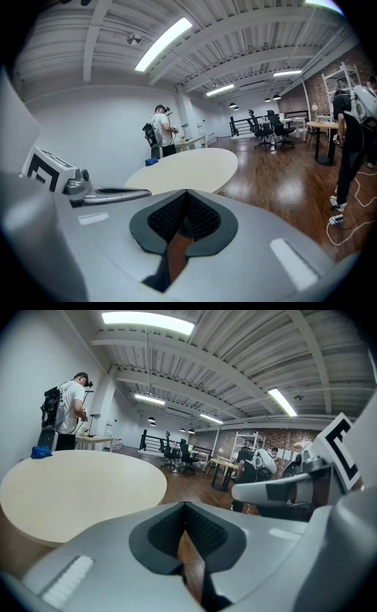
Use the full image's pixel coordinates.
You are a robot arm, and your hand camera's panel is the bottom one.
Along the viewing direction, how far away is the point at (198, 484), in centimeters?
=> About 250 centimeters from the camera.
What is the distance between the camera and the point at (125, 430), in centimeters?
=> 426 centimeters from the camera.
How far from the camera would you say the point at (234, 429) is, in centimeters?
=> Around 424 centimeters.
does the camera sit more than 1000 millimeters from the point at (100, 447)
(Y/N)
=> Y.
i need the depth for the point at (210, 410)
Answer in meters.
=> The depth is 4.22 meters.
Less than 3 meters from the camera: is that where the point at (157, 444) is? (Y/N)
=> N.
